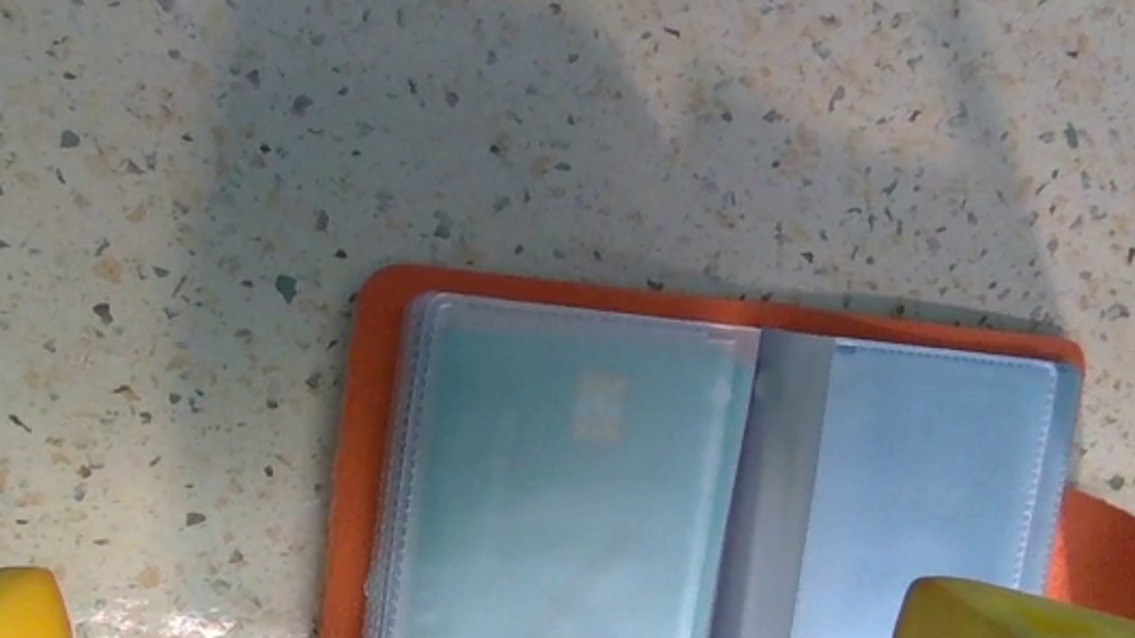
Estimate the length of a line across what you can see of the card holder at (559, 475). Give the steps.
Real span ~ 5.8 cm
Edges: (374, 553), (712, 601)
Span in the image = sqrt((712 - 374)**2 + (601 - 553)**2) = 341 px
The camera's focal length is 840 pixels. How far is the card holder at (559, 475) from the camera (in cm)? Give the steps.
Distance = focal length * real span / span in the image = 840 * 5.8 / 341 = 14.3 cm
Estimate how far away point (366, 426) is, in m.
0.138
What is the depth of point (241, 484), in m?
0.135
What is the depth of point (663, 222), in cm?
14.7
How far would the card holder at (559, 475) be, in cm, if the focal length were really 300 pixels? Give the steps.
Distance = focal length * real span / span in the image = 300 * 5.8 / 341 = 5.1 cm
